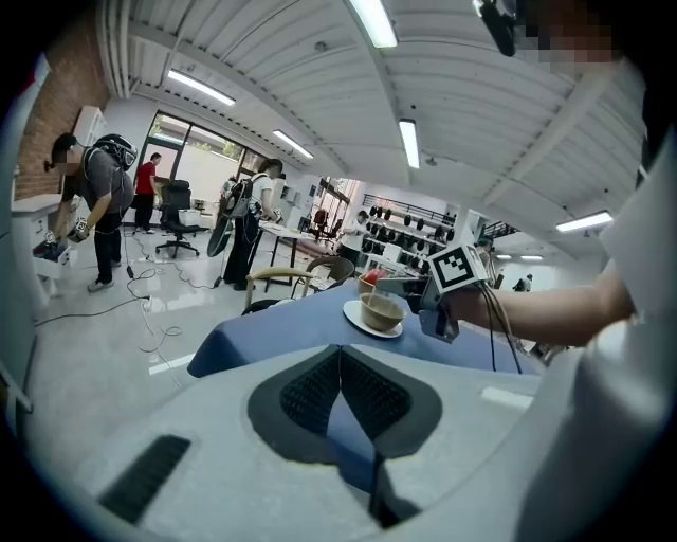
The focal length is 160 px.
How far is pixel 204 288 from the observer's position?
1452 mm

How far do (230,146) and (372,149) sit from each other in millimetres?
3678

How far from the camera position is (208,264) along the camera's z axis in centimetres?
198.1

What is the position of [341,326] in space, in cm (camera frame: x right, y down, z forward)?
(0.4, 12.4, 32.4)

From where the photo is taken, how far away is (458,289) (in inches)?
8.76

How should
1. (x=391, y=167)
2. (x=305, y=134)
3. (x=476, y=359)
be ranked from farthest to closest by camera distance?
(x=391, y=167)
(x=305, y=134)
(x=476, y=359)

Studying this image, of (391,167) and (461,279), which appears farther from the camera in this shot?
(391,167)

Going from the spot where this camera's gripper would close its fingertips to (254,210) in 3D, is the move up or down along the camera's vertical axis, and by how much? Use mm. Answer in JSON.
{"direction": "up", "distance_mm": 641}

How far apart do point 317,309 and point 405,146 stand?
274.5 centimetres

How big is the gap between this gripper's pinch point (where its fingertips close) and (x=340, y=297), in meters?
0.348

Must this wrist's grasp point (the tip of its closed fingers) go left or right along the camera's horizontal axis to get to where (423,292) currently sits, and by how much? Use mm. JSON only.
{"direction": "right", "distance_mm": 134}

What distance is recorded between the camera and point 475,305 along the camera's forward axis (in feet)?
0.698

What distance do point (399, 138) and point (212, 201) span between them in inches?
182.18

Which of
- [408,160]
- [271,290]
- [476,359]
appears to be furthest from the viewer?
[408,160]

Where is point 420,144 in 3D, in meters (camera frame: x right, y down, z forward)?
(1.399, -2.125, 2.172)

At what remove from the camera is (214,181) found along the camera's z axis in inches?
127.79

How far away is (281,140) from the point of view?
351.4 centimetres

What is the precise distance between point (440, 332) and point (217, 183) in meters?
5.181

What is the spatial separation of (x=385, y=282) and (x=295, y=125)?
12.130 ft

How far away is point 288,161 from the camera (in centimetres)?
451.4

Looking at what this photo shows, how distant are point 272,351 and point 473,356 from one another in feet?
1.679

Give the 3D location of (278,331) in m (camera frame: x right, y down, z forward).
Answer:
(-0.101, 0.107, 0.247)

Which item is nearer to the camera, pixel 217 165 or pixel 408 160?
pixel 408 160

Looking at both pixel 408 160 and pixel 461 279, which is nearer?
pixel 461 279

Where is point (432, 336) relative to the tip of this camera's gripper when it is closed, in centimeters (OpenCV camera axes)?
(15.8, 6.9, 14.0)

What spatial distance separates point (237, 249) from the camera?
1.660m

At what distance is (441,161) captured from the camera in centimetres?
238.8
